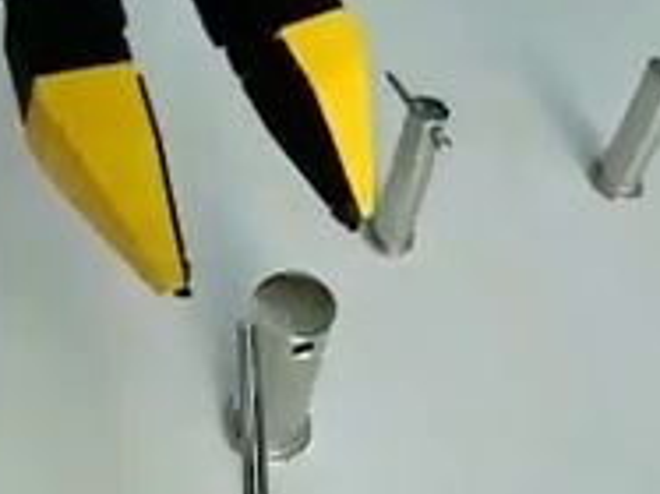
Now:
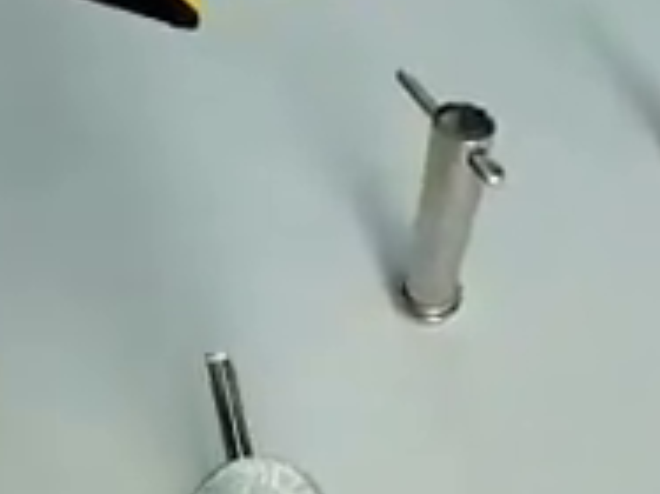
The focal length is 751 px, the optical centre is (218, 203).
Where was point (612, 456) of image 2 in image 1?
[516, 360]
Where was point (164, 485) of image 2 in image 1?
[194, 341]
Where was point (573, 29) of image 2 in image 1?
[524, 66]
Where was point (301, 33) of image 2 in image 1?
hidden
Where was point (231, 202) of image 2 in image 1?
[249, 158]
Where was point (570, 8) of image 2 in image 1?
[523, 49]
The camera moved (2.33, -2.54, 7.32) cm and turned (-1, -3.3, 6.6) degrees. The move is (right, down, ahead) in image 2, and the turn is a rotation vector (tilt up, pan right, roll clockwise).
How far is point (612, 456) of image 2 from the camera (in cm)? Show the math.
Same point in image 1: (516, 360)
Lens distortion: too large to triangulate
Depth ≈ 15.7 cm
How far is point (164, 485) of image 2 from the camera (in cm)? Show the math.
Same point in image 1: (194, 341)
Lens distortion: too large to triangulate
Depth ≈ 16.5 cm
